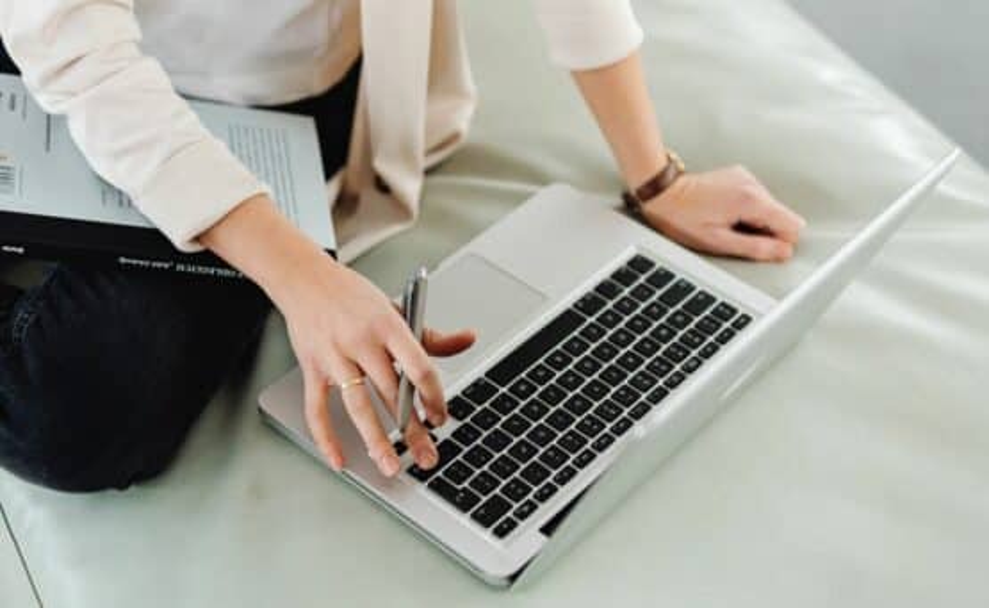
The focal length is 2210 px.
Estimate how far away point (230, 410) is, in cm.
137.6
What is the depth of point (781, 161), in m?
1.586
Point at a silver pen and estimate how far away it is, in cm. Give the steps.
Pixel: (416, 327)
Edge pixels: (403, 435), (421, 266)
Apparent span = √((421 − 403)² + (435 − 266)²) = 170 px
True span ≈ 9.5 cm
Depth = focal length × true span ÷ apparent span = 2210 × 9.5 ÷ 170 = 123.5 cm
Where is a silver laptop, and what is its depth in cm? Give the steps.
Pixel: (576, 375)
Edge pixels: (367, 492), (956, 150)
Apparent span = √((956 − 367)² + (492 − 150)²) = 681 px
True span ≈ 42.0 cm
Depth = focal length × true span ÷ apparent span = 2210 × 42.0 ÷ 681 = 136.3 cm
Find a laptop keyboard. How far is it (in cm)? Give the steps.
Pixel: (574, 391)
Edge pixels: (442, 498), (706, 291)
Apparent span = √((706 − 442)² + (498 − 291)²) = 335 px
True span ≈ 20.7 cm
Depth = focal length × true span ÷ apparent span = 2210 × 20.7 ÷ 335 = 136.6 cm
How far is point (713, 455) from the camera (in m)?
1.373
